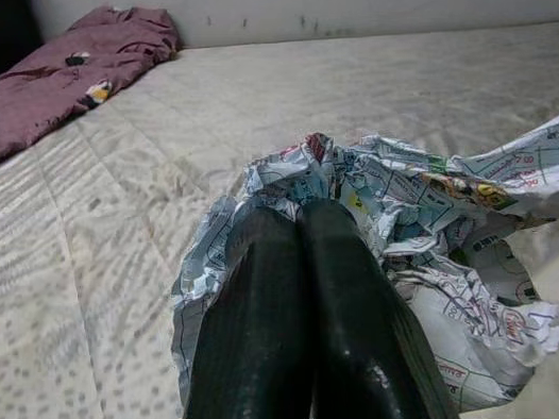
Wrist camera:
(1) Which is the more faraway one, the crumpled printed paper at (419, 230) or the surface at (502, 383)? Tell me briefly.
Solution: The crumpled printed paper at (419, 230), by depth.
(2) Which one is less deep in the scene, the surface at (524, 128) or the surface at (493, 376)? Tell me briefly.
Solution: The surface at (493, 376) is nearer the lens.
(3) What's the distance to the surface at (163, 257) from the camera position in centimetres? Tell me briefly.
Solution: Approximately 46.8 cm.
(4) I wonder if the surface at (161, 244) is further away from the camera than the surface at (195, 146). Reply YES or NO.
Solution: NO
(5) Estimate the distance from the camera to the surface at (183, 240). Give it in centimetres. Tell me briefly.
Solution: Depth: 48.9 cm.
